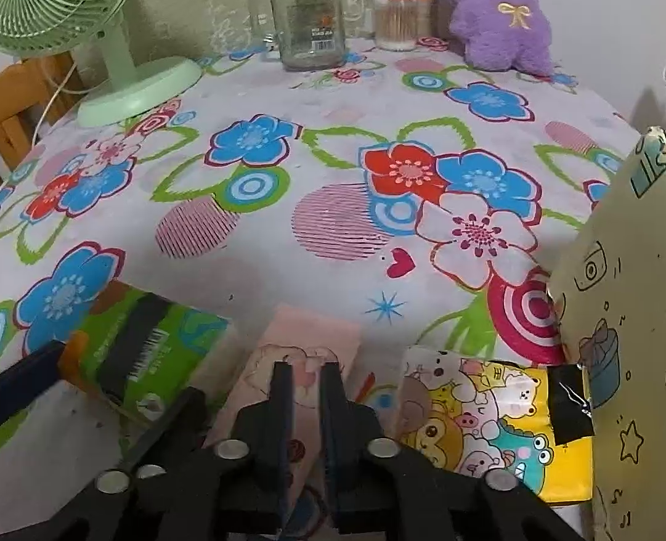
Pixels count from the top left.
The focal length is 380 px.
Question: Please report the distance between the lens and the spot at pixel 451,174. Tell me briefly.
Answer: Approximately 23.2 cm.

Question: How far apart, point to point, are the spot at pixel 41,389 and the spot at pixel 48,448? Tell me briefly.
Answer: 3.5 cm or so.

Question: What's the camera's distance to the spot at pixel 527,196? Tell me briefly.
Answer: Estimated at 21.4 cm.

Question: What is the depth value of the spot at pixel 41,389? Answer in a sentence.
Answer: Its depth is about 11.9 cm.

Question: If you stretched a string from the spot at pixel 140,457 straight to the spot at pixel 116,190, how long would it be? Answer in a sentence.
Answer: It's about 23.4 cm.

Question: How far into the scene is the spot at pixel 140,457, counting from the camera? Answer in a sentence.
Answer: The depth is 8.6 cm.

